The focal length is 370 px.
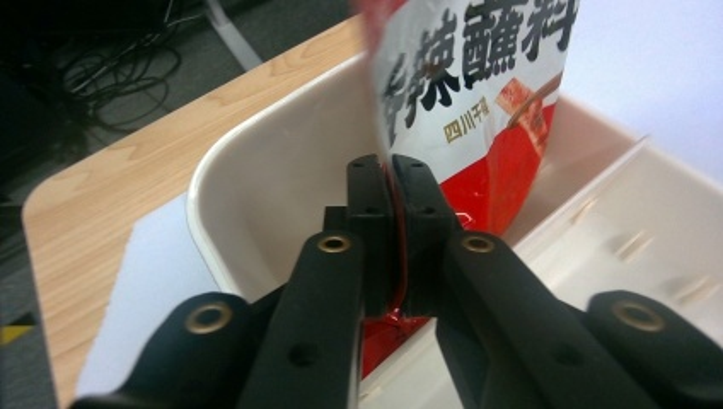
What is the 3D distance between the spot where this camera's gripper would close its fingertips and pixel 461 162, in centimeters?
2.7

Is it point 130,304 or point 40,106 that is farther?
point 40,106

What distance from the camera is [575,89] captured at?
0.23 metres

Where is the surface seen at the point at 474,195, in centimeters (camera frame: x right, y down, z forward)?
(3.3, -0.3, 10.8)

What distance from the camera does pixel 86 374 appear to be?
170 millimetres

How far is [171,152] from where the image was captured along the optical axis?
0.26 metres

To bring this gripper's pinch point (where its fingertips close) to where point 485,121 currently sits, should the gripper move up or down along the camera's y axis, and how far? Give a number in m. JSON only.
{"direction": "up", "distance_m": 0.022}

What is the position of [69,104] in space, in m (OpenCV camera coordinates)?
(-0.946, -0.324, 1.186)

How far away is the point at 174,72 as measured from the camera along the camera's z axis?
4.229 feet

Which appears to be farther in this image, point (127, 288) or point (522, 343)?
point (127, 288)

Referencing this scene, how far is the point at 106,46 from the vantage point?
4.606 feet

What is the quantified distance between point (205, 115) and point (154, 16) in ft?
4.24

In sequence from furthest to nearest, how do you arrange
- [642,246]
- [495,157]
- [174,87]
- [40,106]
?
[174,87]
[40,106]
[642,246]
[495,157]

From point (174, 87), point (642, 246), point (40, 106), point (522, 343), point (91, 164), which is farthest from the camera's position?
point (174, 87)

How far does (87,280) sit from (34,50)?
1530 millimetres

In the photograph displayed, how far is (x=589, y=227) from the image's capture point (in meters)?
0.17

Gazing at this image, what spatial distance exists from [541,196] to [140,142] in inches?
10.58

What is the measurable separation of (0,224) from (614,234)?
1436mm

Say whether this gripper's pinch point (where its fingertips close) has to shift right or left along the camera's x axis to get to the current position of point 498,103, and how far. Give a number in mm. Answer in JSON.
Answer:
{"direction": "right", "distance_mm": 41}

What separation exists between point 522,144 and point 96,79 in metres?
1.60

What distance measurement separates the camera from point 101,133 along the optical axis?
3.815 ft

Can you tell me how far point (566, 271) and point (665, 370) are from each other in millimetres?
125

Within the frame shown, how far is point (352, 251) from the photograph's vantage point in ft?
0.24

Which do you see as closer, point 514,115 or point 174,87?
point 514,115

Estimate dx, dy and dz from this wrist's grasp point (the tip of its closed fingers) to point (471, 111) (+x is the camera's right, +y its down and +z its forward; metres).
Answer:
(0.029, -0.024, 0.007)

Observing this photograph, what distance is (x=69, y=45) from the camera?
140.6 cm

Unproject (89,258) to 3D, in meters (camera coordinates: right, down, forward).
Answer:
(-0.163, 0.032, 0.220)
